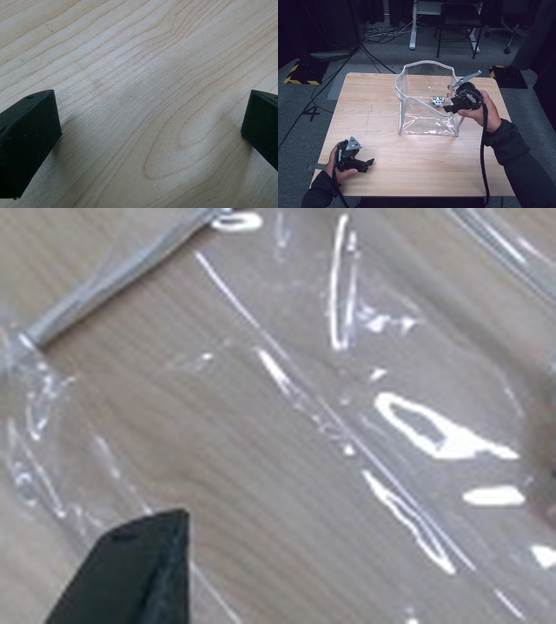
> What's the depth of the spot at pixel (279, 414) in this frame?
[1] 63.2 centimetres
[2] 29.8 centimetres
[2]
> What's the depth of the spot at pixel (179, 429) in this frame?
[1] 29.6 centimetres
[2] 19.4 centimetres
[1]
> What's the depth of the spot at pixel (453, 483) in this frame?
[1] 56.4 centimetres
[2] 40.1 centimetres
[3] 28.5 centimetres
[3]
